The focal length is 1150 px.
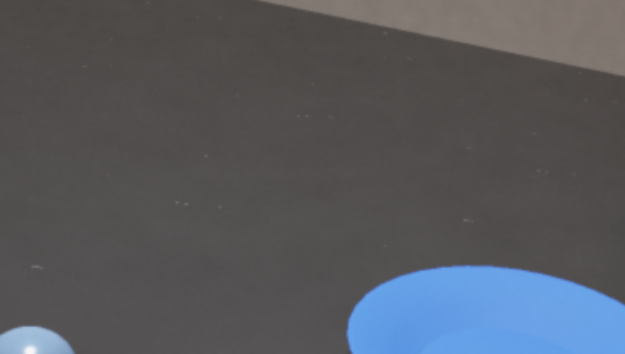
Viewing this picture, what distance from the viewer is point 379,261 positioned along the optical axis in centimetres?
69.5

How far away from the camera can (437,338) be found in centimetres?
60.8

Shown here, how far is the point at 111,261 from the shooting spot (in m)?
0.669

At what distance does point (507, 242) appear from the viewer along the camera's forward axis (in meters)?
0.735

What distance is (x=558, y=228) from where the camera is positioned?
0.762 m

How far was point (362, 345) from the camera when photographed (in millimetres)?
564
